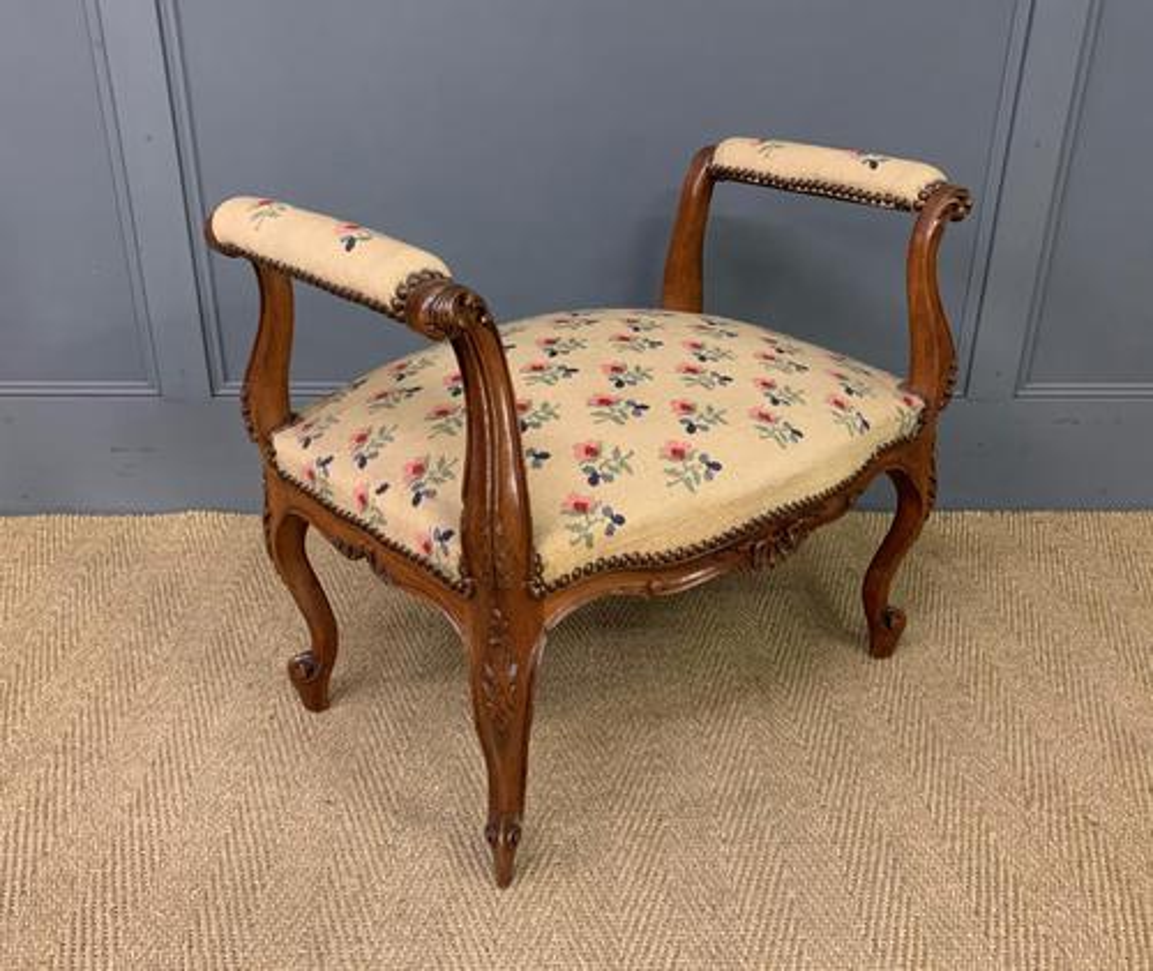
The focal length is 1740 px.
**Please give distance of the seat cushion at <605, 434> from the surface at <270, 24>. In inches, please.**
~35.7 inches

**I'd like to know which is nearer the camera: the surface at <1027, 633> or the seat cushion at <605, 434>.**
The seat cushion at <605, 434> is nearer.

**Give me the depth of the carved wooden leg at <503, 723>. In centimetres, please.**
Around 184.1 centimetres.

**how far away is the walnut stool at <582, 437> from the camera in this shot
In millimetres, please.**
1883 millimetres from the camera.

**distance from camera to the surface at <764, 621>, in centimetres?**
Looks like 246.7 centimetres.

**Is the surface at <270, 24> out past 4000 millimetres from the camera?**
No.

